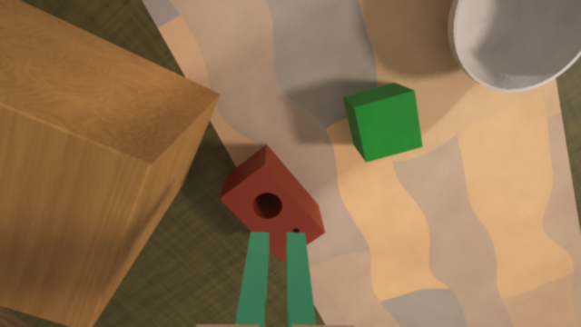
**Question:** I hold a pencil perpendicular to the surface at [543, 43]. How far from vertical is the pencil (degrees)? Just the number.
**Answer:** 60

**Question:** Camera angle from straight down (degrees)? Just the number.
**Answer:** 21

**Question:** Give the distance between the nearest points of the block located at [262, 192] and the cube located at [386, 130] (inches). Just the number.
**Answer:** 2.2

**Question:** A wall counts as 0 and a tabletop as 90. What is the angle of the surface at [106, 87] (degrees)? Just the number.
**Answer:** 0

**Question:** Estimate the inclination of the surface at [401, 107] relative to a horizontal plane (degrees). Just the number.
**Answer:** 0

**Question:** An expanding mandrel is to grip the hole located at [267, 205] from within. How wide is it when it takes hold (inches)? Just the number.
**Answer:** 0.8

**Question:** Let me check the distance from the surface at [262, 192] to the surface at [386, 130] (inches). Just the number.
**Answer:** 3.8

